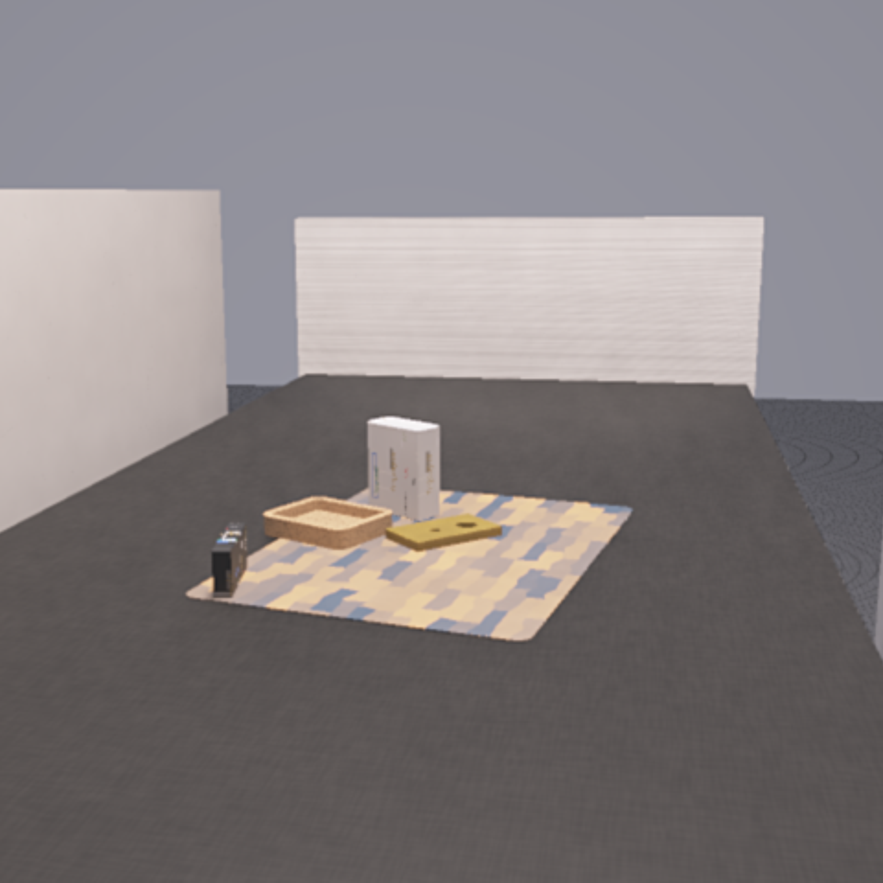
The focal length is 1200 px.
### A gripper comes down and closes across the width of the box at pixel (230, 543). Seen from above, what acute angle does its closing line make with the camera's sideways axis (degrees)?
0°.

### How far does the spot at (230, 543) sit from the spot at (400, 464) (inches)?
9.0 in.

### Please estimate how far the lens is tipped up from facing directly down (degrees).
78°.

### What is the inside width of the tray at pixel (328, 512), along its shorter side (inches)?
2.4 in.

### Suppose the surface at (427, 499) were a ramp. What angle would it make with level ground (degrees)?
90°.

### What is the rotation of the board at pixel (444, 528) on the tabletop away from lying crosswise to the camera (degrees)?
35°.

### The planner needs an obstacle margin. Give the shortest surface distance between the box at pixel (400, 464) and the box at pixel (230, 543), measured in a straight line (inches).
7.2 in.

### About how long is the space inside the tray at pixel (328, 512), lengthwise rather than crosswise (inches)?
2.9 in.

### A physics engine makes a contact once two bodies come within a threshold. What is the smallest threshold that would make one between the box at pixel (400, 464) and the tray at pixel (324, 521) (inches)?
1.3 in.

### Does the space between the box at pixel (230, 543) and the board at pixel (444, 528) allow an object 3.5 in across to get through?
Yes.

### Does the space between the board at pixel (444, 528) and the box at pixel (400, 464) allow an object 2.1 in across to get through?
No.

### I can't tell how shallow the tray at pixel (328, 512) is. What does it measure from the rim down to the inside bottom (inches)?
0.4 in.

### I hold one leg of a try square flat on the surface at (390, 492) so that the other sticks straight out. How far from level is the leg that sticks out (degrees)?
0°.

